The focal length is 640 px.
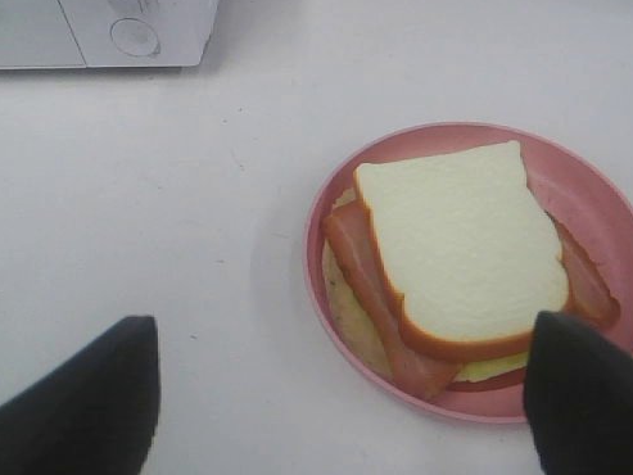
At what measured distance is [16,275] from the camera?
1.406 feet

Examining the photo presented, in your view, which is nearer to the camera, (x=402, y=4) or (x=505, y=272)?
(x=505, y=272)

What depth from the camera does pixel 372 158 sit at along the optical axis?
0.43m

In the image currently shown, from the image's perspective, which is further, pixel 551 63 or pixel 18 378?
pixel 551 63

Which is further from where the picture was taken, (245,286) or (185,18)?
(185,18)

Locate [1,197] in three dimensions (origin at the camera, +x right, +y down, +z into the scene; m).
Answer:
(-0.224, -0.029, 0.469)

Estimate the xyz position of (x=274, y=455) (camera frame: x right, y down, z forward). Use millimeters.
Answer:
(-22, 115, 354)

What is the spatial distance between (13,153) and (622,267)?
1.434 feet

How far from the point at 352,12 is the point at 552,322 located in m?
0.52

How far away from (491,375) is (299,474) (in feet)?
0.38

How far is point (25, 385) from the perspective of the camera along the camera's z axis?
385 mm

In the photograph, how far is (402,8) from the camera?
1.904 ft

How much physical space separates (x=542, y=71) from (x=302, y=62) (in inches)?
7.93

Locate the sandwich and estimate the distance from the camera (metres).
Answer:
(461, 247), 0.360 metres

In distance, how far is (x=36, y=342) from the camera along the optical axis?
40.0cm

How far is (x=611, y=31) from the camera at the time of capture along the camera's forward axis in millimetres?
548

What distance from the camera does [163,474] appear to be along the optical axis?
0.35 meters

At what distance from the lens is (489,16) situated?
0.57 meters
